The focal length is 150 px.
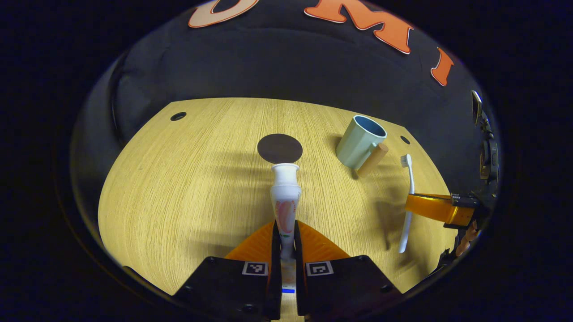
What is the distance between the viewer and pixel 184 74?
1.152ft

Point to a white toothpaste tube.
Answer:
(285, 202)

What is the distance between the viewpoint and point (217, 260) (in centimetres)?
6.2

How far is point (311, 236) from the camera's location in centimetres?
10.9

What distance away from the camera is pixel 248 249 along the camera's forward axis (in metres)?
0.09

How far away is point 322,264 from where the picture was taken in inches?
2.51

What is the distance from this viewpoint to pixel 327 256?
0.251 feet

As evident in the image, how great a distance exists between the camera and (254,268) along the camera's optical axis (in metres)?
0.06

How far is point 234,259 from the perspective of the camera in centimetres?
7.2

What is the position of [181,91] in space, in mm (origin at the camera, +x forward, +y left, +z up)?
(417, 456, 360)

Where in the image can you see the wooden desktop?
[179, 188]
